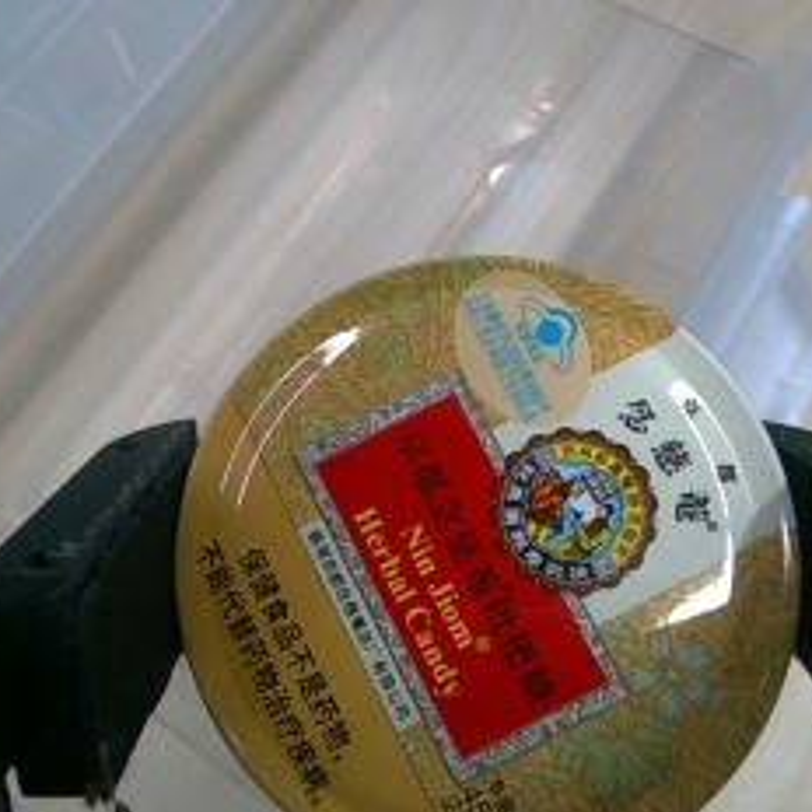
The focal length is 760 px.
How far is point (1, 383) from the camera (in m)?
0.27
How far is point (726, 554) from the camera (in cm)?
7.8
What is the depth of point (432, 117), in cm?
28.7
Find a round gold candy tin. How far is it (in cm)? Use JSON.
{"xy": [491, 565], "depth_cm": 7.8}
